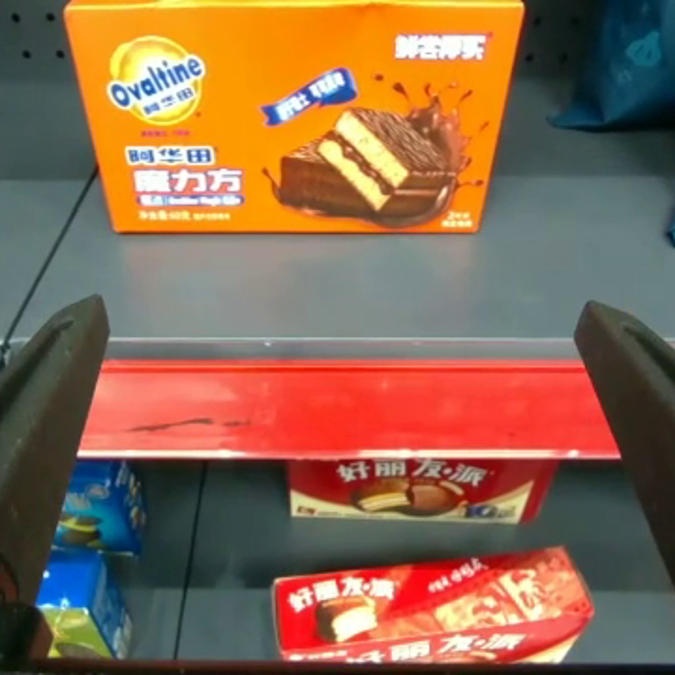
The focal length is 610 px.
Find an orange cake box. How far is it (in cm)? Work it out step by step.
Pixel: (295, 115)
Edge pixels: (87, 116), (501, 116)
Apparent span = 501 - 87 = 414 px
Actual span: about 18.4 cm
Distance from the camera = focal length * actual span / apparent span = 610 * 18.4 / 414 = 27.1 cm
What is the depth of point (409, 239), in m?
0.30
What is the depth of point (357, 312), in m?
0.26
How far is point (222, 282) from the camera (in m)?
0.27
